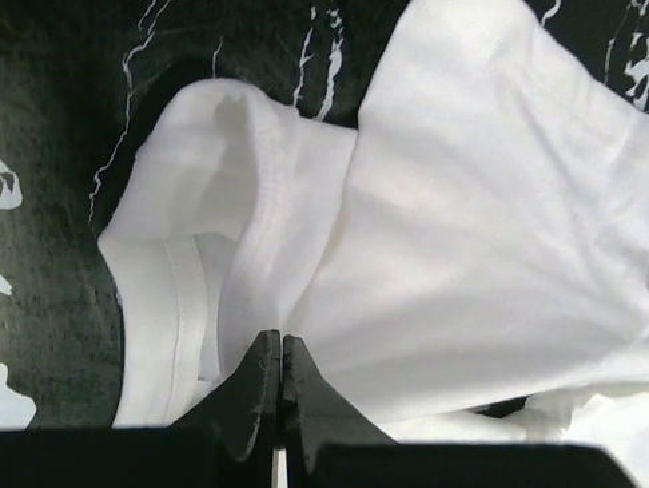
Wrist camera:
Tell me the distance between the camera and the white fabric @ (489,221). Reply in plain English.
The camera is 8.8in from the white fabric @ (489,221).
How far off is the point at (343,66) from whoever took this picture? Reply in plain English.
The camera is 6.9in from the point at (343,66).
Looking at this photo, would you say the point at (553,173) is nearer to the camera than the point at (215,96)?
No
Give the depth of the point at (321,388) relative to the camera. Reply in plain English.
About 3.9in.
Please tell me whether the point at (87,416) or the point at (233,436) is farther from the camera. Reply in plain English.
The point at (87,416), I'd say.
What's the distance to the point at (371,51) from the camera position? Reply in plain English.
The depth is 7.0in.
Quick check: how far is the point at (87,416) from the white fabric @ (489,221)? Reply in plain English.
Roughly 6.9in in a straight line.
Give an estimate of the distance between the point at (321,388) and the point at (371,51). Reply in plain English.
Looks like 4.8in.
